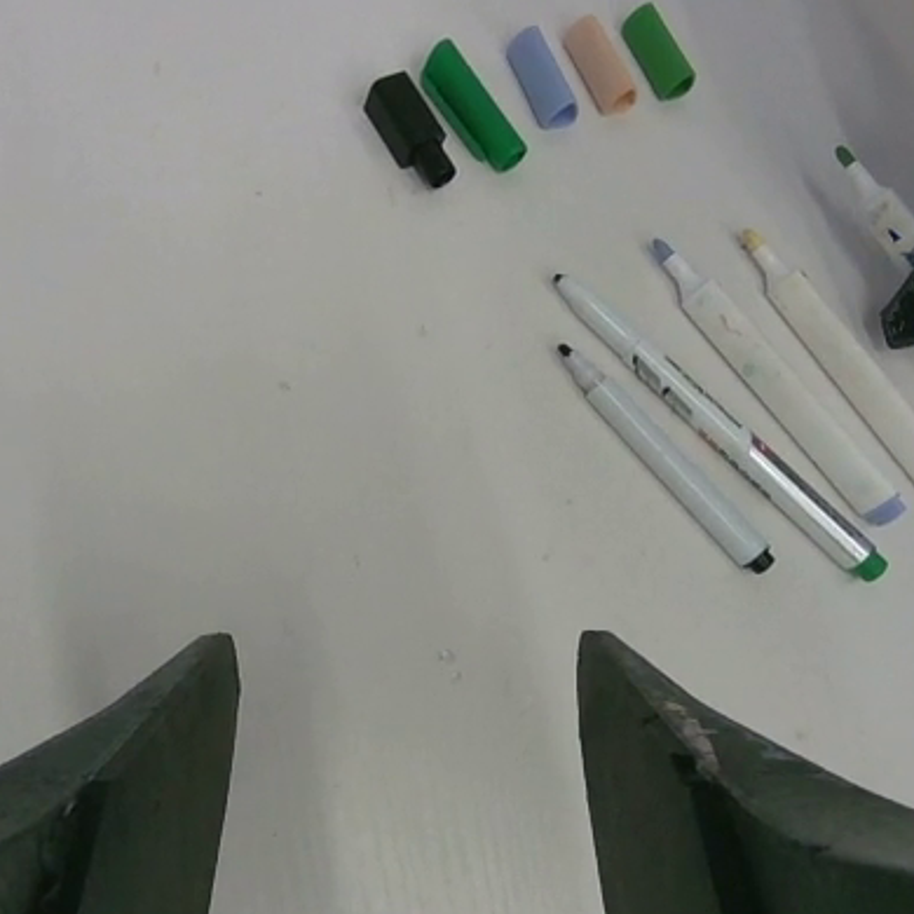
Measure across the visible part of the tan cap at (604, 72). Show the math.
True size ≈ 3.2 cm
Edge pixels: (577, 24), (625, 110)
Size in pixels = √((625 - 577)² + (110 - 24)²) = 98 px
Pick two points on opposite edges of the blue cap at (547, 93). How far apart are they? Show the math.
True size ≈ 3.3 cm
Edge pixels: (520, 34), (564, 127)
Size in pixels = √((564 - 520)² + (127 - 34)²) = 103 px
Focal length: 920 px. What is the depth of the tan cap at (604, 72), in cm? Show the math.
Depth = focal length × true size / size in pixels = 920 × 3.2 / 98 = 30.0 cm
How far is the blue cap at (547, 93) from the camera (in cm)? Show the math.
Depth = focal length × true size / size in pixels = 920 × 3.3 / 103 = 29.5 cm
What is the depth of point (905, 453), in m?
0.289
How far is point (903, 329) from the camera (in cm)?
29.3
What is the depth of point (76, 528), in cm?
21.2
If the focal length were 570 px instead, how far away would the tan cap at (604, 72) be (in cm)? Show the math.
Depth = focal length × true size / size in pixels = 570 × 3.2 / 98 = 18.6 cm
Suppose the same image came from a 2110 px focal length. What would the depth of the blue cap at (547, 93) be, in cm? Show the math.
Depth = focal length × true size / size in pixels = 2110 × 3.3 / 103 = 67.6 cm
